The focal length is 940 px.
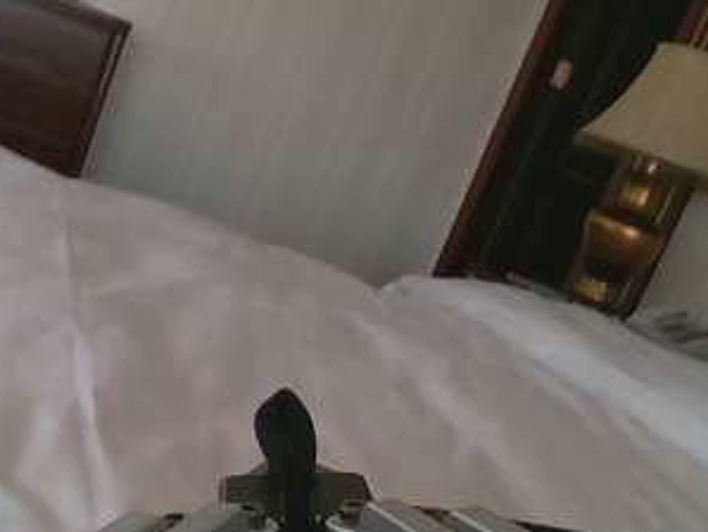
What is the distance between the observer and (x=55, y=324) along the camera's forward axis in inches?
27.45

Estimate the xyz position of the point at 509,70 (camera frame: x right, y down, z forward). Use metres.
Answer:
(0.609, -0.781, 3.846)

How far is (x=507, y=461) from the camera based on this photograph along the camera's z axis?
849 millimetres

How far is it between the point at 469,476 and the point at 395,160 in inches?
120.45

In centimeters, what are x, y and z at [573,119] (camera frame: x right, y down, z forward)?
(84.2, -56.7, 377.7)

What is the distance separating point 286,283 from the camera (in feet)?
4.027

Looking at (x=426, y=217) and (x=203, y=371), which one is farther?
(x=426, y=217)

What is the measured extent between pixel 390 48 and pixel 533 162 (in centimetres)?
72.4

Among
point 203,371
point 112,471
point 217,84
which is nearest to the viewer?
point 112,471

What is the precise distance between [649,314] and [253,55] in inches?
69.48

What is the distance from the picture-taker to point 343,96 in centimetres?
363.3

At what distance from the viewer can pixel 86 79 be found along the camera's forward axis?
281.6 centimetres

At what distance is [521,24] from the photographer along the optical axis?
3811 millimetres

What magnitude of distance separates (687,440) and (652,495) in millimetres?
304

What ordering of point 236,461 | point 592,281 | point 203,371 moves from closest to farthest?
point 236,461 < point 203,371 < point 592,281

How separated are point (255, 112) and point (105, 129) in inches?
22.29

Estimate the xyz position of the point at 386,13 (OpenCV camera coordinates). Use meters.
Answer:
(0.115, -0.960, 3.604)

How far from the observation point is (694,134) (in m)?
2.480

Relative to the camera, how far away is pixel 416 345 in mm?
1138

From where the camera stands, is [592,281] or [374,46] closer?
[592,281]

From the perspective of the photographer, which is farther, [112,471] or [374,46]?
[374,46]

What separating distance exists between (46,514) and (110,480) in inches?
2.18

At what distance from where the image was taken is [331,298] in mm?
1265
